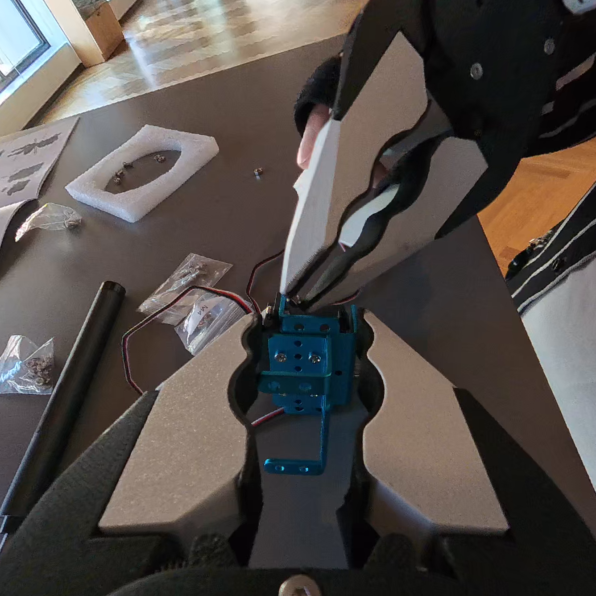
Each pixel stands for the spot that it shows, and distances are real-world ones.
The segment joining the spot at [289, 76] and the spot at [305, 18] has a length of 4.379 metres.
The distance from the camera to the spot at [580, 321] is 0.227 metres.
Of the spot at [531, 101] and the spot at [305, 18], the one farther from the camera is the spot at [305, 18].
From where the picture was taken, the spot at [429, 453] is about 0.071 metres away.
